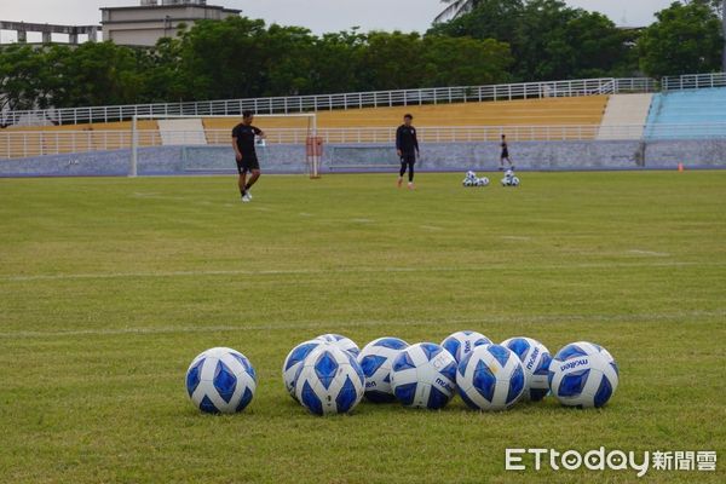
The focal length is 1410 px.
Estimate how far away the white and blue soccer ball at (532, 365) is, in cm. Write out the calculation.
Endpoints: (515, 336), (541, 399)
Physical size ≈ 37.5 cm
Apparent size = sqrt((541 - 515)^2 + (399 - 336)^2) = 68 px
Distance from the camera = focal length * physical size / apparent size = 1410 * 37.5 / 68 = 777.6 cm
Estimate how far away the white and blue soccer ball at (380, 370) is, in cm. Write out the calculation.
Endpoints: (387, 336), (370, 402)
Physical size ≈ 37.5 cm
Apparent size = sqrt((387 - 370)^2 + (402 - 336)^2) = 68 px
Distance from the camera = focal length * physical size / apparent size = 1410 * 37.5 / 68 = 777.6 cm
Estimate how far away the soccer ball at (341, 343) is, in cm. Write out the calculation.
Endpoints: (319, 335), (359, 353)
Physical size ≈ 25.2 cm
Apparent size = sqrt((359 - 319)^2 + (353 - 335)^2) = 44 px
Distance from the camera = focal length * physical size / apparent size = 1410 * 25.2 / 44 = 807.5 cm
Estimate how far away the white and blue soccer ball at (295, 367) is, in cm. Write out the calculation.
Endpoints: (319, 339), (290, 397)
Physical size ≈ 35.4 cm
Apparent size = sqrt((319 - 290)^2 + (397 - 339)^2) = 65 px
Distance from the camera = focal length * physical size / apparent size = 1410 * 35.4 / 65 = 767.9 cm
